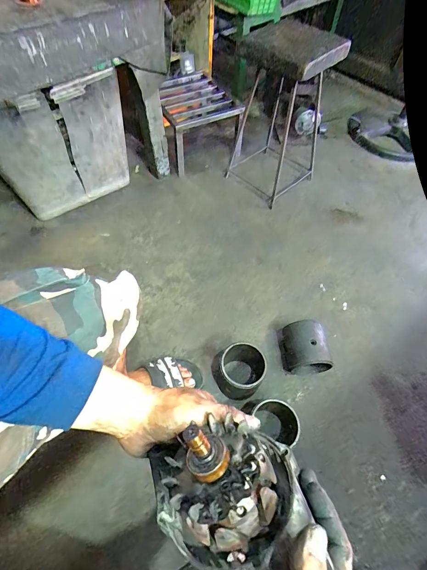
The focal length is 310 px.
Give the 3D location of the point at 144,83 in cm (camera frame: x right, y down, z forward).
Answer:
(-21.0, -61.4, 94.6)

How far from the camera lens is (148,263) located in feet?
3.39

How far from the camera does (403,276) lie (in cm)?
102.6

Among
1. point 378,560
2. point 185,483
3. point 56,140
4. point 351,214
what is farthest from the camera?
point 351,214

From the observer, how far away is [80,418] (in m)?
0.29

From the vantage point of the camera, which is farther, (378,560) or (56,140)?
(56,140)

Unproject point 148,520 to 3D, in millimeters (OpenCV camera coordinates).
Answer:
(-141, 507, 669)

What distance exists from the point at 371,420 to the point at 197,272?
0.64m

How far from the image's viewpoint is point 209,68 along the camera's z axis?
53.08 inches

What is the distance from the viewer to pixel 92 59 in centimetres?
80.5

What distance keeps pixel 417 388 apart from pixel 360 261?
434 millimetres

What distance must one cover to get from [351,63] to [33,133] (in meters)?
1.47

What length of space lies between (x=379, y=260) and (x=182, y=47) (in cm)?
130.7

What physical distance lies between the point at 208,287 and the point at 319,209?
0.56 metres

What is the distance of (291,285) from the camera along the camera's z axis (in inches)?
39.85

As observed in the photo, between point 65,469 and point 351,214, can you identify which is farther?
point 351,214

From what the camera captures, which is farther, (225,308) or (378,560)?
(225,308)

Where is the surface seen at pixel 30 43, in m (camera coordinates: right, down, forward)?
(-0.425, -0.560, 0.720)

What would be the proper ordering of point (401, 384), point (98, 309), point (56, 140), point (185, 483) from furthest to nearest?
1. point (56, 140)
2. point (401, 384)
3. point (98, 309)
4. point (185, 483)

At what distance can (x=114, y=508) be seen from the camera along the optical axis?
2.216 ft

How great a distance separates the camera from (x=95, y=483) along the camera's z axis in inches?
27.19

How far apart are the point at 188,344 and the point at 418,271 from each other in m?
0.80

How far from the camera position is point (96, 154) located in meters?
1.04
